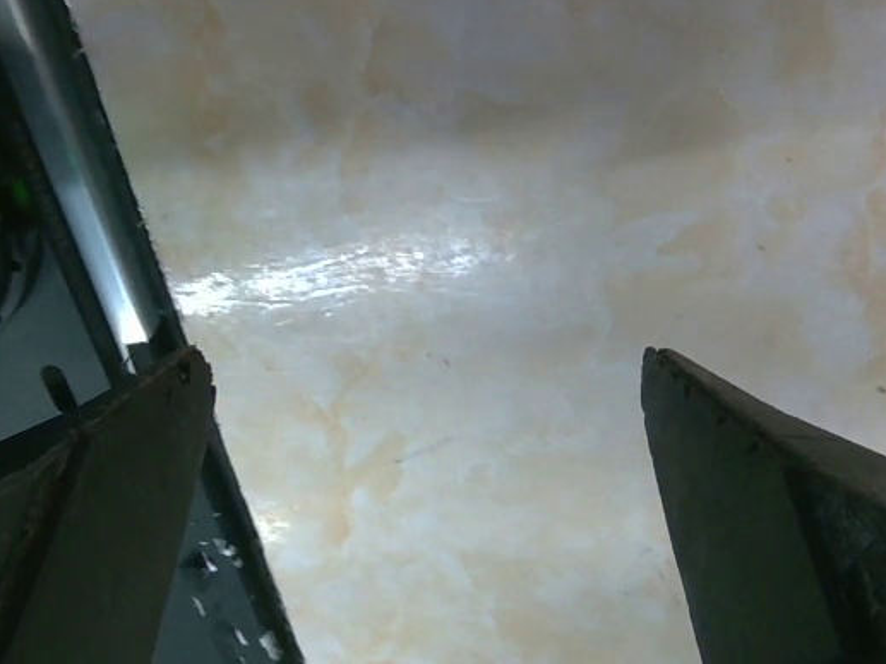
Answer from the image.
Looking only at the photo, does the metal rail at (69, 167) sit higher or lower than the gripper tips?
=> higher
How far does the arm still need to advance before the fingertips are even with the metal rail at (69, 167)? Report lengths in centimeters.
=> 5.4cm
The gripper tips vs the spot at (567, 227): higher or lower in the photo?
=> lower
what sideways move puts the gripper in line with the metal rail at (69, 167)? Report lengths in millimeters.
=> left by 88mm
